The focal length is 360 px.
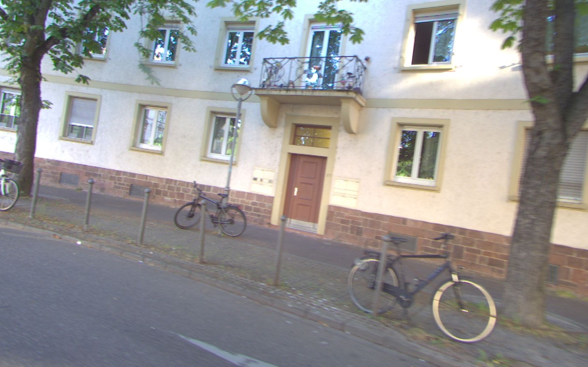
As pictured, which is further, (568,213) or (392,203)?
(392,203)

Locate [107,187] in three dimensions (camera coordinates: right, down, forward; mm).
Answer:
(-6794, 162, 13542)

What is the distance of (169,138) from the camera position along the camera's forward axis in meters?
13.0

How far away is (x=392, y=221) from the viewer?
9413 millimetres

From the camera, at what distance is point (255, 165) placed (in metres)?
11.6

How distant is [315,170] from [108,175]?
7840 millimetres

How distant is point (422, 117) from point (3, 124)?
15624 mm

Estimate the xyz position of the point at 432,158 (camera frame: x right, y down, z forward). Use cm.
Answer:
(376, -66, 962)

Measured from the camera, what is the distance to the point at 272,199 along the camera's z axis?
1128 cm

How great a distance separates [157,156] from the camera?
13.1m

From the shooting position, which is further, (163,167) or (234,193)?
(163,167)

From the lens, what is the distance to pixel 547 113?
15.1ft

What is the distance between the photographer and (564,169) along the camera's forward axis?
474 cm

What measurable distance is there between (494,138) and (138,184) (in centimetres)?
1140

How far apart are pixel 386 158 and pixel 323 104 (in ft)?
8.07

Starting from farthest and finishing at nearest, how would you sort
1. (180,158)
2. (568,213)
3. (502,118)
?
(180,158) > (502,118) > (568,213)

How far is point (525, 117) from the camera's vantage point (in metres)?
7.98

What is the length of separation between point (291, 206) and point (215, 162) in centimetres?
302

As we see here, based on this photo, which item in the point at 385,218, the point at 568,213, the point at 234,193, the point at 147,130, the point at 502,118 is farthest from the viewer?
the point at 147,130

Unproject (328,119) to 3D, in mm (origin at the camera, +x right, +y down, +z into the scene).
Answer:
(1021, -1827, 10649)

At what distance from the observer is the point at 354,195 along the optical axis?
33.1 feet

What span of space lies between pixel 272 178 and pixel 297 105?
2.31m
